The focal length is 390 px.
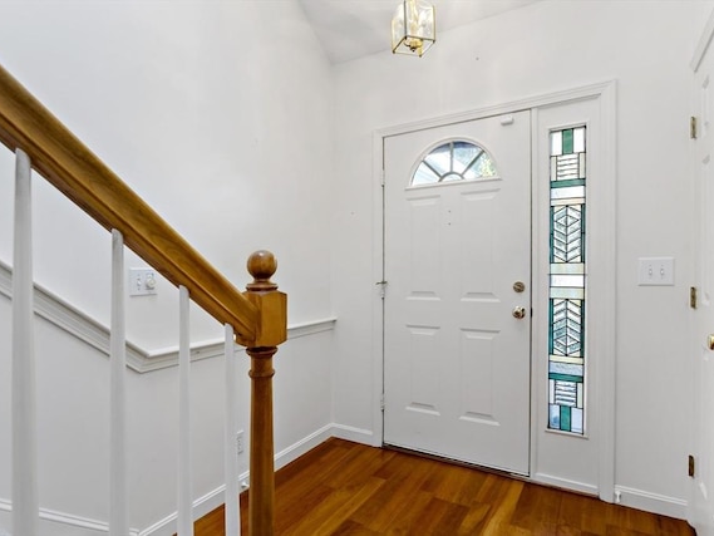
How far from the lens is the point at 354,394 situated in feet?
8.88

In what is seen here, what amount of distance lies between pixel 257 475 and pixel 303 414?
172 cm

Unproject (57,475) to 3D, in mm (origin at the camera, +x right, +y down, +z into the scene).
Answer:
(-1049, 727, 1396)

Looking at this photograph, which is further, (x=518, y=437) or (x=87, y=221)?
(x=518, y=437)

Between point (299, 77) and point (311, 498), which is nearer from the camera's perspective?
point (311, 498)

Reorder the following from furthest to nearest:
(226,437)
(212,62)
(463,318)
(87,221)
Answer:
(463,318)
(212,62)
(87,221)
(226,437)

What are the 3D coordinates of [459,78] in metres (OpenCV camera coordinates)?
(0.63, -1.15, 2.33)

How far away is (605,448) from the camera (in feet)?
6.32

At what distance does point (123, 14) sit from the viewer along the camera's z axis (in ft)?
5.33

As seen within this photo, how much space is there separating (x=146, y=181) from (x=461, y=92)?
5.91 ft

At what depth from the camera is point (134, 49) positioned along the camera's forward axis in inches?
65.5

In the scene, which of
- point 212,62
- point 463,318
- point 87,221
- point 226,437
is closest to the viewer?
point 226,437

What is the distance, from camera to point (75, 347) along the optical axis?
147 cm

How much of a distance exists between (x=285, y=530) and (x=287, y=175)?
1.90 m

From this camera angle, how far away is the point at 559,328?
6.83 ft

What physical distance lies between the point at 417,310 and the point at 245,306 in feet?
5.85

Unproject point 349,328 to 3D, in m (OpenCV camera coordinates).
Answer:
(-0.05, 0.43, 2.74)

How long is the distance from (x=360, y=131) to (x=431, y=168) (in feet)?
1.97

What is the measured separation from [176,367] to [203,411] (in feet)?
0.93

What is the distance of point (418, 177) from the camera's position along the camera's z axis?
2.50 m

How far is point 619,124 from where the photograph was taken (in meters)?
1.91

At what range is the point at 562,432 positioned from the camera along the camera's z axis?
205cm

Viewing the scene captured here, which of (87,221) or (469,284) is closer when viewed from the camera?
(87,221)
